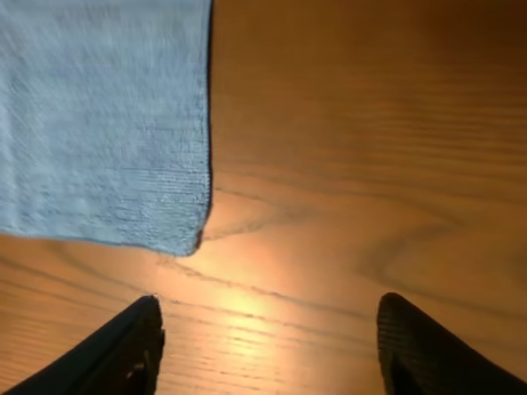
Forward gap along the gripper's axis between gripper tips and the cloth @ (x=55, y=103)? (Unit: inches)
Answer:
7.7 in.
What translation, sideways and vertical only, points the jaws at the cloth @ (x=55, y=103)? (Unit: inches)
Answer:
6.0 in left, then 0.6 in up.
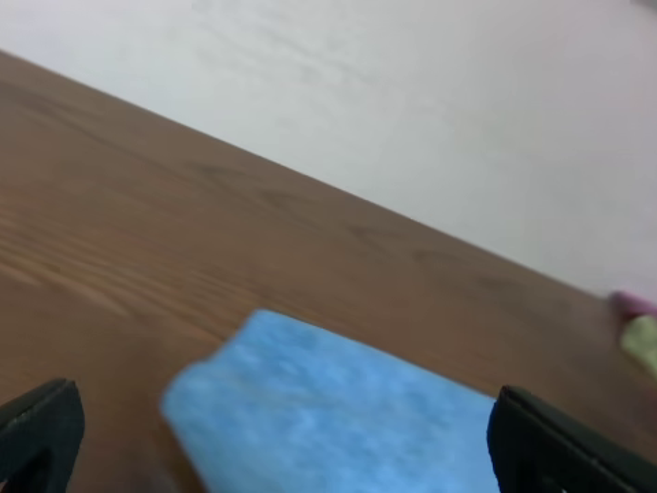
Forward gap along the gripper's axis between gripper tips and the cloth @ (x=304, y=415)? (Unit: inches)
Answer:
5.4 in.
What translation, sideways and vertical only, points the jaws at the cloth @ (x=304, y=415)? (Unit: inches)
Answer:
0.6 in right, then 6.0 in down.
